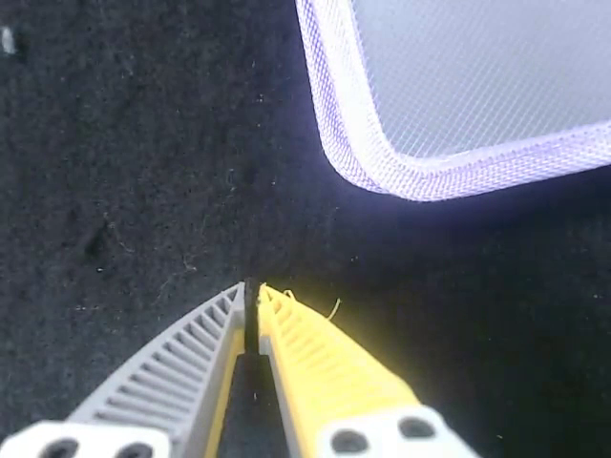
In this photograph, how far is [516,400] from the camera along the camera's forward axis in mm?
132

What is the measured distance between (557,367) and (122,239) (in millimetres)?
140

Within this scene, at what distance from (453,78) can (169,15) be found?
0.09 meters

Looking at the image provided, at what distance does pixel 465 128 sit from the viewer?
0.13m

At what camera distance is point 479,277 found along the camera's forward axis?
135 mm

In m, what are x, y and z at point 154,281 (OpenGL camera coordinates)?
(-0.044, -0.019, -0.136)

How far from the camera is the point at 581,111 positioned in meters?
0.13

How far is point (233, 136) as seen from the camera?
14.1 cm

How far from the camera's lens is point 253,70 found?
0.466ft

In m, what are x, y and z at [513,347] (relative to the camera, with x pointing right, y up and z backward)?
(0.067, -0.038, -0.133)

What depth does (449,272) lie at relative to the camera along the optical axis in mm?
135

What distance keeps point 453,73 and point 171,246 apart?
103mm

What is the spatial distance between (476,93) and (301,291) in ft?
0.27

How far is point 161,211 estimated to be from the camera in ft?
0.45

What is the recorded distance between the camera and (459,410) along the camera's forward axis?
0.428ft

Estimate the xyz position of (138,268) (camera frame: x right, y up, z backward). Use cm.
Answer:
(-4.9, -1.4, -13.7)

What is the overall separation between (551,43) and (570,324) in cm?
8.7

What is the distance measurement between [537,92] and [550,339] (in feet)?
0.25
